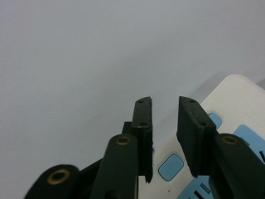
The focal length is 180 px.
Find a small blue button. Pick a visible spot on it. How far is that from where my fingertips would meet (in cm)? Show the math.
Where the fingertips would meet: at (166, 111), depth ~ 11.4 cm
Small blue button: at (170, 166), depth ~ 12.5 cm
Ahead = object depth - fingertip depth = 12.5 - 11.4 = 1.1 cm
Right of the fingertips ~ 0.4 cm
Down from the fingertips ~ 3.9 cm
Straight-line distance = sqrt(ahead**2 + right**2 + down**2) = sqrt(1.1**2 + 0.4**2 + 3.9**2) = 4.1 cm
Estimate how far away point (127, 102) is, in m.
0.181
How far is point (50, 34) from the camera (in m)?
0.226
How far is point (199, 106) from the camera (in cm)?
9.3
